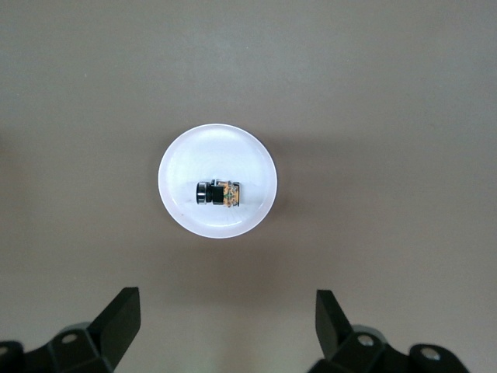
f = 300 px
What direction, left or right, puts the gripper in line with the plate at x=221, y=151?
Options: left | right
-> left
